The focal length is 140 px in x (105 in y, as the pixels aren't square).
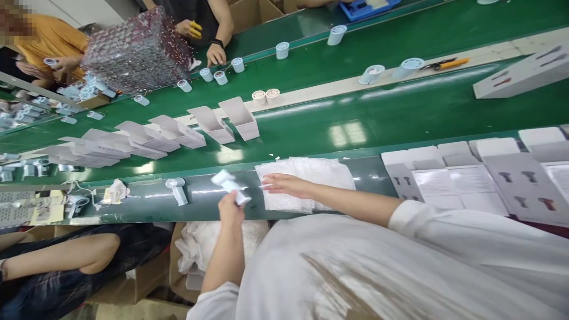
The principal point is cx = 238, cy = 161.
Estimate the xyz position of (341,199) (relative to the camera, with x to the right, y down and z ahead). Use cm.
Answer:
(21.5, 10.6, 29.2)

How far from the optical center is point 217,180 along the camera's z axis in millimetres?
437

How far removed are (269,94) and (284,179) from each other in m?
0.47

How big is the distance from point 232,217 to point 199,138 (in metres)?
0.44

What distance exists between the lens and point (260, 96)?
589 mm

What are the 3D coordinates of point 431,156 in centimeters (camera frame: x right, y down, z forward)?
(61.9, -2.1, 45.0)

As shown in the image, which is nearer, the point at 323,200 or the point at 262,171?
the point at 323,200

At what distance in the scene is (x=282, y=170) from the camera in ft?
1.60

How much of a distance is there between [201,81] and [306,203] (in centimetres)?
92.4

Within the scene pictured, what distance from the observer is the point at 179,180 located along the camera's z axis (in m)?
0.64

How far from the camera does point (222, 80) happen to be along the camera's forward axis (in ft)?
2.26

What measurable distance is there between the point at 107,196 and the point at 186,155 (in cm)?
51.9

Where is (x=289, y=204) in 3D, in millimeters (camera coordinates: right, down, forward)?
(170, 190, 465)

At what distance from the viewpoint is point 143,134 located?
0.54m

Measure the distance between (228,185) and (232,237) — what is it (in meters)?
0.17

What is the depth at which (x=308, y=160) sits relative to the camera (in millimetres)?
477

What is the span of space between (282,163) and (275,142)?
13.2 centimetres

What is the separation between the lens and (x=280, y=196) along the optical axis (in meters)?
0.49

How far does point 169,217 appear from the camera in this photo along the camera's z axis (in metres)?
0.68
